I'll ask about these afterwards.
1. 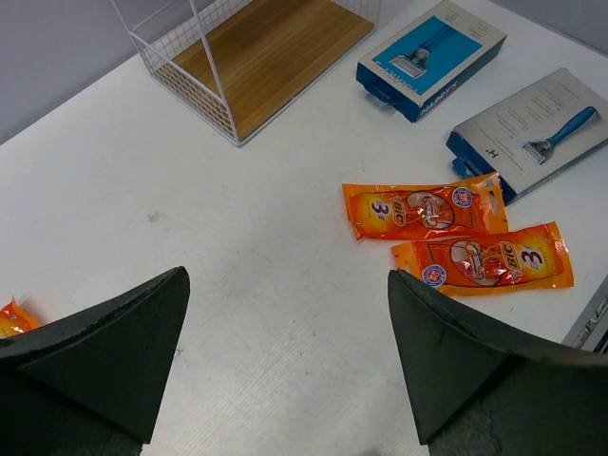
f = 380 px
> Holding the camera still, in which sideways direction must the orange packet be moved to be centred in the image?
left
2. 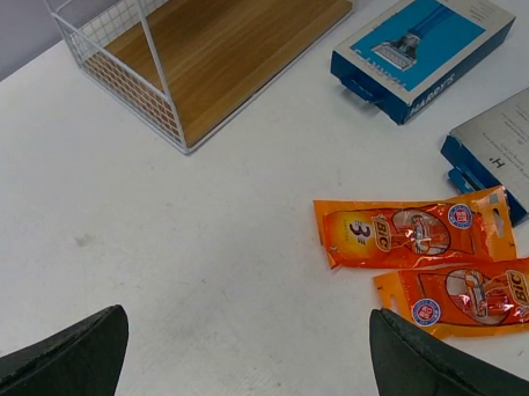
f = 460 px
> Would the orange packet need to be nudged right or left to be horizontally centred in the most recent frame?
left
